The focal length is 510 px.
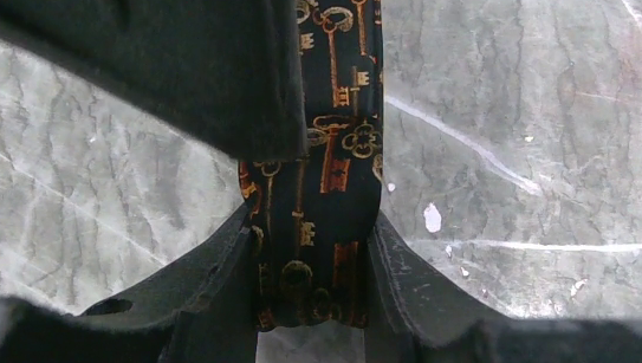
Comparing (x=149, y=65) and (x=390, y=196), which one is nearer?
(x=149, y=65)

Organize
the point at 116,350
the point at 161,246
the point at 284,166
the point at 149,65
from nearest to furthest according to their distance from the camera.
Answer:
the point at 116,350 < the point at 149,65 < the point at 284,166 < the point at 161,246

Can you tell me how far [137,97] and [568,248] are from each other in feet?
0.420

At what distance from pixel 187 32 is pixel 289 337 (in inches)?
4.20

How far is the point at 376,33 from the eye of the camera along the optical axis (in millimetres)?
148

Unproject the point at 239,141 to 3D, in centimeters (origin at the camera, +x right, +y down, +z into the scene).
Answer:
(-1.4, -0.7, 8.6)

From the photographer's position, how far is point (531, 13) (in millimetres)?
154

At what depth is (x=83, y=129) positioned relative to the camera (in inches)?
6.41

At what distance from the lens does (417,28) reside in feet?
0.514

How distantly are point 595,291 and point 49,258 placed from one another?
165mm

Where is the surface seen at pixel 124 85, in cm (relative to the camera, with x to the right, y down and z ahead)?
(-2.9, -1.4, 7.5)

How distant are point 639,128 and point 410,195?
0.072 m

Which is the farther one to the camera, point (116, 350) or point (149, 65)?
point (149, 65)

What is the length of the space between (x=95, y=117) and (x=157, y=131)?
21 mm

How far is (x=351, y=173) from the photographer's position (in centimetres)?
13.4

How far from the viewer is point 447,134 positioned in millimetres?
154

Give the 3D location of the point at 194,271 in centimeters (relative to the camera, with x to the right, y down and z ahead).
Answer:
(-2.3, 1.6, 9.4)

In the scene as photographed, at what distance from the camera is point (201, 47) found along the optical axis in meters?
0.073

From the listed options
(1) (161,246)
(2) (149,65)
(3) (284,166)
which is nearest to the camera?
(2) (149,65)

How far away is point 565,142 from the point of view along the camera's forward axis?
0.151 m

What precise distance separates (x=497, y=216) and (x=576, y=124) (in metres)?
0.037

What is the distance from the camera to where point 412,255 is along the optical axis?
111 mm

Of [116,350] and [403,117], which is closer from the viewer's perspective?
[116,350]
